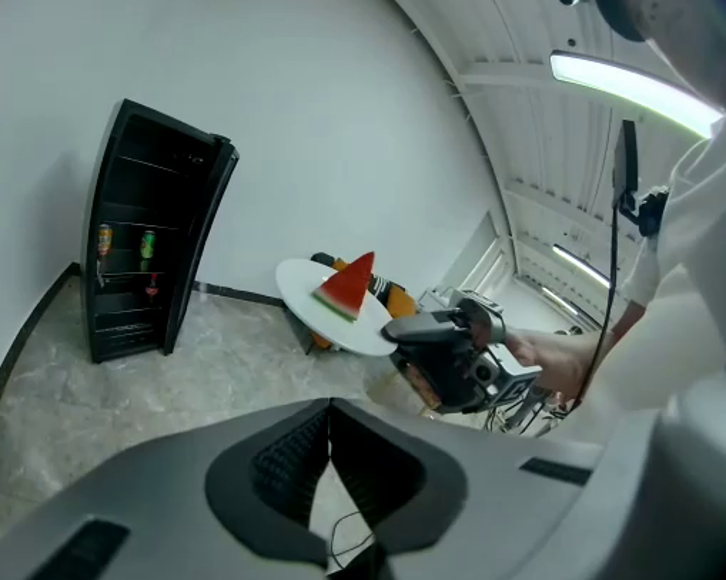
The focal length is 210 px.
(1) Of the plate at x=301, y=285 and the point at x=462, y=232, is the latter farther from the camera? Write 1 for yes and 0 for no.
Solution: 1
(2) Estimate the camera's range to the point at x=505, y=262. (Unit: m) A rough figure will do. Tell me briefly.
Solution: From the lens, the point at x=505, y=262 is about 4.93 m away.
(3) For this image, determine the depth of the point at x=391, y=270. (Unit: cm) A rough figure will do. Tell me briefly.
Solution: The camera sees the point at x=391, y=270 at a depth of 258 cm.
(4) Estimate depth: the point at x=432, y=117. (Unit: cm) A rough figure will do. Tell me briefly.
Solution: From the viewpoint of this photo, the point at x=432, y=117 is 168 cm away.
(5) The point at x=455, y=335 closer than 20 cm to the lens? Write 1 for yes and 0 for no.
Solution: 0
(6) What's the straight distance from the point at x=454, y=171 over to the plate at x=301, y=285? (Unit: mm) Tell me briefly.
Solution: The Euclidean distance from the point at x=454, y=171 to the plate at x=301, y=285 measures 2660 mm.
